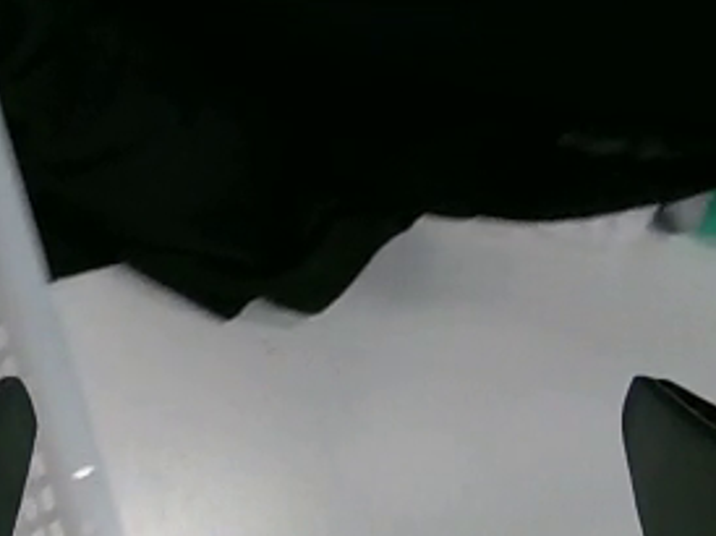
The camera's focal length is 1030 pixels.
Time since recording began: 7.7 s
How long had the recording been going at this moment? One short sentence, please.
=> The recording had been going for 7.7 seconds.
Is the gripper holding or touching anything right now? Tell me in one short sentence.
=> No, the gripper's fingers are apart with nothing between them.
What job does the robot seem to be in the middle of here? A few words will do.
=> Handling dark cloth, possibly laundry
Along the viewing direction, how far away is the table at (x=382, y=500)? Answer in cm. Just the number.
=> 45.1
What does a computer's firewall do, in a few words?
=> Blocks unwanted network traffic
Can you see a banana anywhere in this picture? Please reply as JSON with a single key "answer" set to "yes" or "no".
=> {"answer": "no"}
